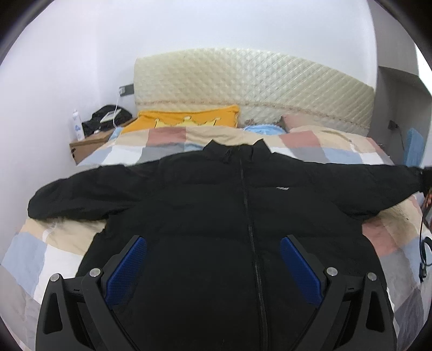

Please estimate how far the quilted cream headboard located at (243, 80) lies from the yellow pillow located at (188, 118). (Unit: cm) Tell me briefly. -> About 40.0 cm, straight-line.
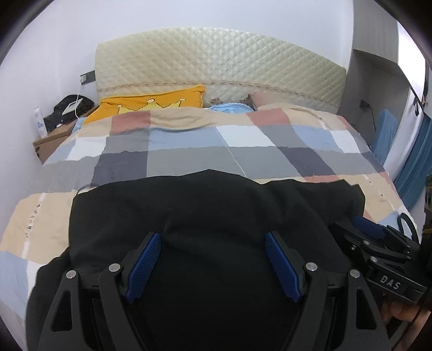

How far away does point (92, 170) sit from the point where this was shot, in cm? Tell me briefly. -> It's about 40.3 cm away.
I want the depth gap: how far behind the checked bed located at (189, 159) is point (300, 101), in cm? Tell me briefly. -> 41.3 cm.
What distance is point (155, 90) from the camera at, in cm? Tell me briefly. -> 79.3 cm.
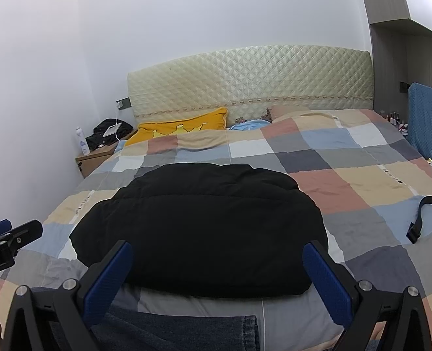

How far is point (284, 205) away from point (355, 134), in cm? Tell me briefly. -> It comes to 74.9 cm.
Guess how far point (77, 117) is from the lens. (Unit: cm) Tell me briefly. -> It's about 129.7 cm away.
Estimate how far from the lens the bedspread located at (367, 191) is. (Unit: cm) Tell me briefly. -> Somewhere near 50.5 cm.
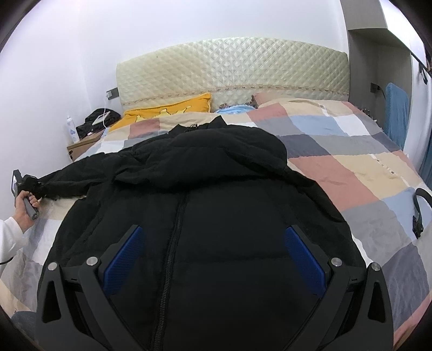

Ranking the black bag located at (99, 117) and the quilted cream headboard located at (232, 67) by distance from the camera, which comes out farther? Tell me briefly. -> The black bag is the farther one.
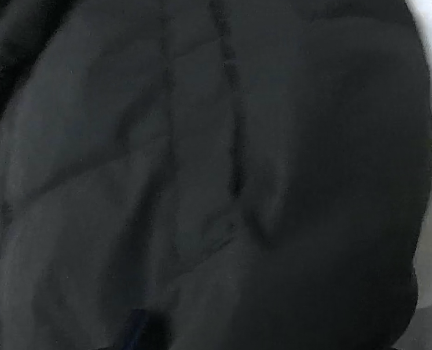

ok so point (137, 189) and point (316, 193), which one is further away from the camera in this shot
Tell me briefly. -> Point (137, 189).
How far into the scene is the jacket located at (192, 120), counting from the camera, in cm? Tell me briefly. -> Looks like 13.0 cm.
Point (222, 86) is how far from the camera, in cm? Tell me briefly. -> Close to 12.6 cm.
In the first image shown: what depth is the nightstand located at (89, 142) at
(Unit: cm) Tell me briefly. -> I'd estimate 80.8 cm.
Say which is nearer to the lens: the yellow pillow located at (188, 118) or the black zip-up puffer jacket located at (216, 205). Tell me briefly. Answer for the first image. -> That's the black zip-up puffer jacket.
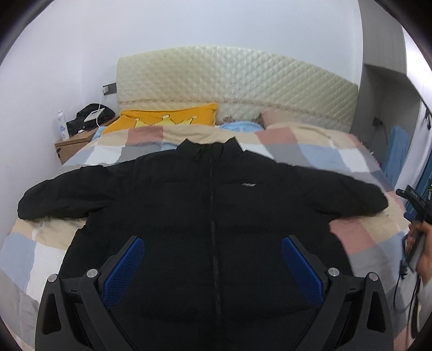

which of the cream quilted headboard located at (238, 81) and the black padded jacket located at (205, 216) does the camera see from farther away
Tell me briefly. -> The cream quilted headboard is further away.
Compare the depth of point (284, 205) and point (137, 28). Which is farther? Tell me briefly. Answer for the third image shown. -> Point (137, 28) sits farther back.
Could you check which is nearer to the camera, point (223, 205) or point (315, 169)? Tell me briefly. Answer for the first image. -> Point (223, 205) is nearer.
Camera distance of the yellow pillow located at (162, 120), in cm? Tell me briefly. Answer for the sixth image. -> Approximately 75.3 cm.
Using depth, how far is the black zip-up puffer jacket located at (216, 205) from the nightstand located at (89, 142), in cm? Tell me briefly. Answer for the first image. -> I get 98.0 cm.
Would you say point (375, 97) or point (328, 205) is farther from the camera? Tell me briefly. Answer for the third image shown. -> Point (375, 97) is the farther one.
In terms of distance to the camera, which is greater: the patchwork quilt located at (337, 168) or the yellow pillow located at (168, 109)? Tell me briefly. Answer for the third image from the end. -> Looks like the yellow pillow.
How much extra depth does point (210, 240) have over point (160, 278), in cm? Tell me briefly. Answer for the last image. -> 6.9 cm farther.
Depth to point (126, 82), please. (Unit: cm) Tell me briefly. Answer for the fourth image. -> I'd say 94.1 cm.
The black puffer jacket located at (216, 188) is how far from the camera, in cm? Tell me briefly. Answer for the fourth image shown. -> Roughly 31.2 cm.
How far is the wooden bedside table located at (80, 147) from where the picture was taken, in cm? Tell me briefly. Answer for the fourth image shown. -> Roughly 91.9 cm.
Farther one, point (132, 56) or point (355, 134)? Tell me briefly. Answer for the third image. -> Point (132, 56), it's more distant.
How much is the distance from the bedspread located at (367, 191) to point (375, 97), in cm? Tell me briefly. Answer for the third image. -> Straight line: 100.6 cm.
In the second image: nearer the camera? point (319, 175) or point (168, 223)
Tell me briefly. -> Point (168, 223), it seems.
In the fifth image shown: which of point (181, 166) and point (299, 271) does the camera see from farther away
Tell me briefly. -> That would be point (181, 166).
